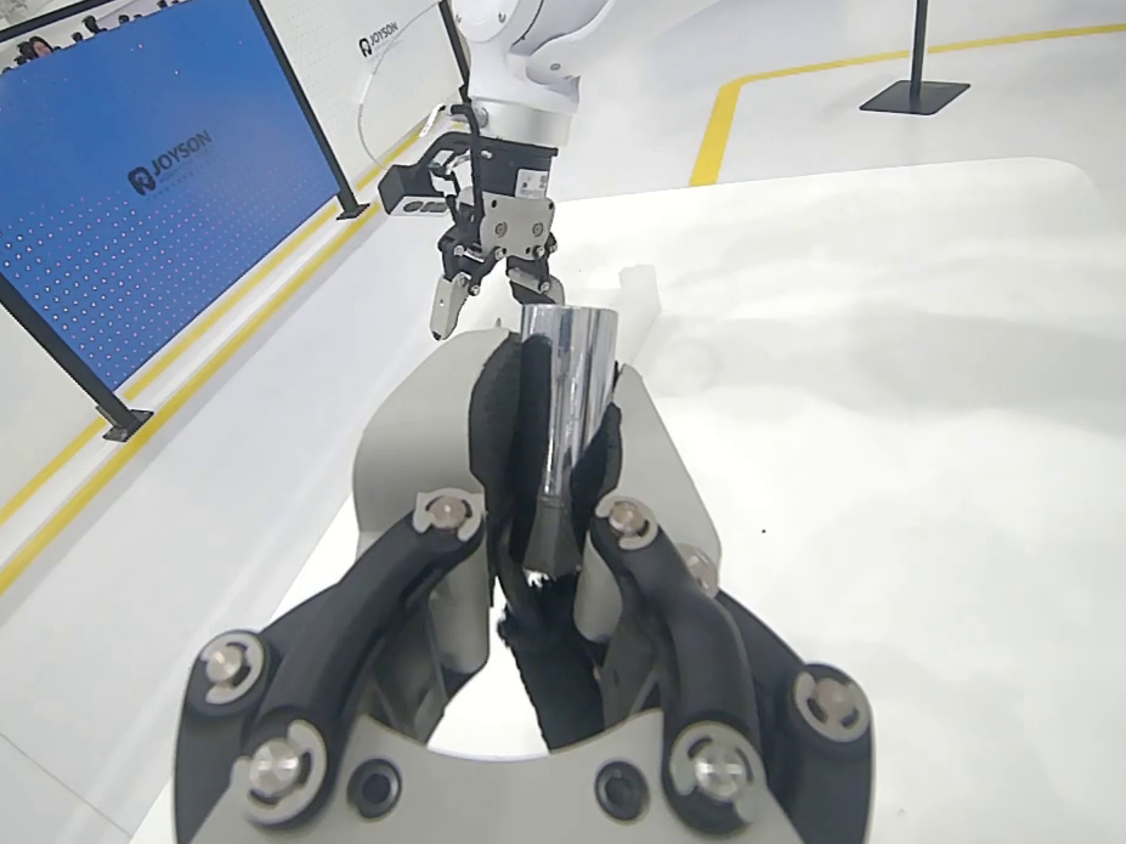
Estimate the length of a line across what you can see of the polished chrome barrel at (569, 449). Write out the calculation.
Real span ≈ 5.0 cm
Endpoints: (569, 306), (569, 573)
Apparent span = 573 - 306 = 267 px
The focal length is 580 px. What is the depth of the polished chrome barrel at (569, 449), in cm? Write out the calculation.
Depth = focal length * real span / apparent span = 580 * 5.0 / 267 = 10.9 cm
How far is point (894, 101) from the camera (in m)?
2.129
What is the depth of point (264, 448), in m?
1.653
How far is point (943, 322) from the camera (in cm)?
44.5
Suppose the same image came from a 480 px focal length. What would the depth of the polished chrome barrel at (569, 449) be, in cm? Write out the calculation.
Depth = focal length * real span / apparent span = 480 * 5.0 / 267 = 9.0 cm
